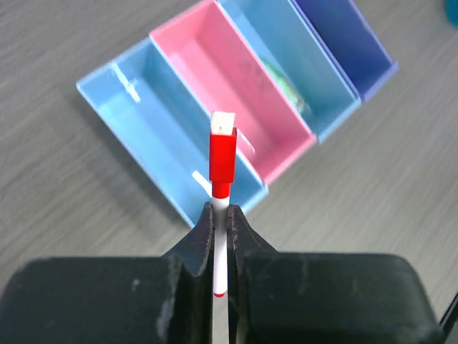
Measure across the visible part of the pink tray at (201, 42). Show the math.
Real span ≈ 16.8 cm
Edge pixels: (180, 14), (291, 163)
Span in pixels = √((291 - 180)² + (163 - 14)²) = 186 px
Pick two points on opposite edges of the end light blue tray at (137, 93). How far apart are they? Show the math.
Real span ≈ 14.8 cm
Edge pixels: (111, 61), (207, 178)
Span in pixels = √((207 - 111)² + (178 - 61)²) = 151 px
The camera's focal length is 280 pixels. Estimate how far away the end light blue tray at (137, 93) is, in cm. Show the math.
Distance = focal length · real span / span in pixels = 280 · 14.8 / 151 = 27.4 cm
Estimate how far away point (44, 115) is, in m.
0.270
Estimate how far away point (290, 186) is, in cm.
35.2
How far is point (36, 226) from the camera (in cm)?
26.2
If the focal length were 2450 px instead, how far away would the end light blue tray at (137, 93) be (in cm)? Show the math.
Distance = focal length · real span / span in pixels = 2450 · 14.8 / 151 = 240.1 cm
